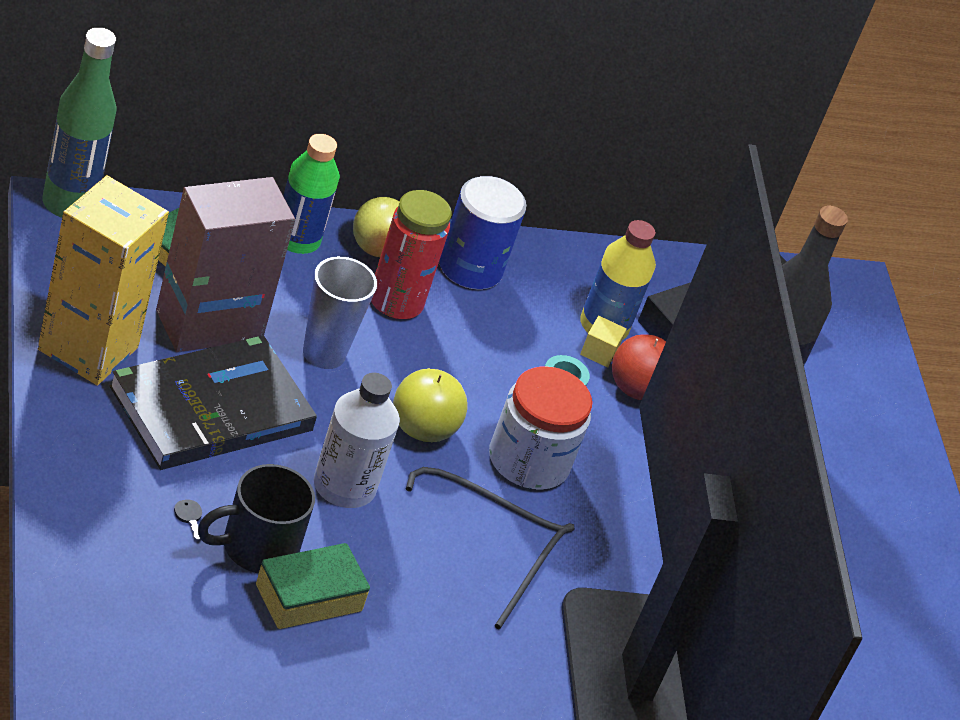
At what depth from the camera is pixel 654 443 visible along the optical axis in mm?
2727

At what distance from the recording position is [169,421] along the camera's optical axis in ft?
8.881

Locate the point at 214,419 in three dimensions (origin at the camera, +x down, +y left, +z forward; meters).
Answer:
(0.060, 0.269, 2.724)

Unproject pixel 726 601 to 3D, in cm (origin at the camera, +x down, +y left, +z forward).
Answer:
(22.0, -22.4, 244.7)

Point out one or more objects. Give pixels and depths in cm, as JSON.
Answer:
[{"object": "can", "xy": [482, 232], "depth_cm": 292.5}]

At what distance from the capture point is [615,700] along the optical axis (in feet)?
8.569

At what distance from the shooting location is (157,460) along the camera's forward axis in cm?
269.4

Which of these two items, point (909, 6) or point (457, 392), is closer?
point (457, 392)

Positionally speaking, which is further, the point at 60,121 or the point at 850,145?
the point at 850,145

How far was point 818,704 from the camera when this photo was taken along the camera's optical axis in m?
2.194

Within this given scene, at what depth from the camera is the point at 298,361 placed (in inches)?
111.94

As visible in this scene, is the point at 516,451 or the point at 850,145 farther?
the point at 850,145

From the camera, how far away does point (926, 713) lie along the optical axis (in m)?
2.713

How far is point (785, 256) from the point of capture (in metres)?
3.163

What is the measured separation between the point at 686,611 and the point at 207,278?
608 millimetres

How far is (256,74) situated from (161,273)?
0.482m

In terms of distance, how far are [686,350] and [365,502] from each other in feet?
1.180

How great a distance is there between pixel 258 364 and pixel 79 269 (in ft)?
0.760
